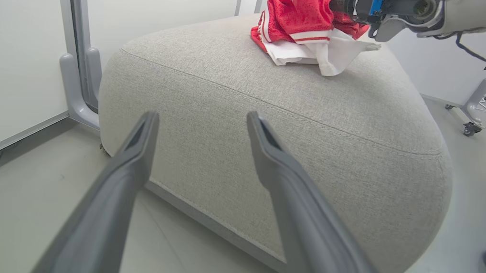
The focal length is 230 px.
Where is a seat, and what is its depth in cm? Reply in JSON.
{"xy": [239, 118], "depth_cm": 29.9}
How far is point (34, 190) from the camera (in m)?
0.503
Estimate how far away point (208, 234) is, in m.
0.472
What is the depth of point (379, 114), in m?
0.272
